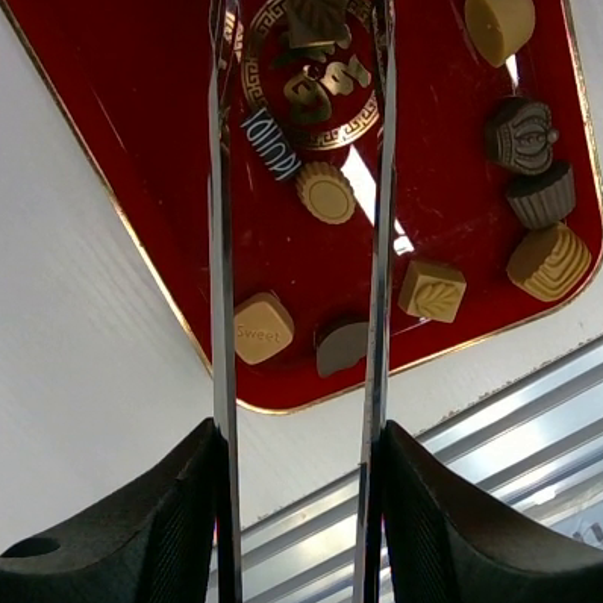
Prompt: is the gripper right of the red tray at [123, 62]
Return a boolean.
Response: true

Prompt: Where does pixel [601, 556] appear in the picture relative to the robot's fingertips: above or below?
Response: below

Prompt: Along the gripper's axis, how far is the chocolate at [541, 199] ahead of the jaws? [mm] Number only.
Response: 108

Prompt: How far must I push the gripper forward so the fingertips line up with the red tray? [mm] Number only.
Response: 137

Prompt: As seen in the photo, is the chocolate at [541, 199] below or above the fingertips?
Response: above

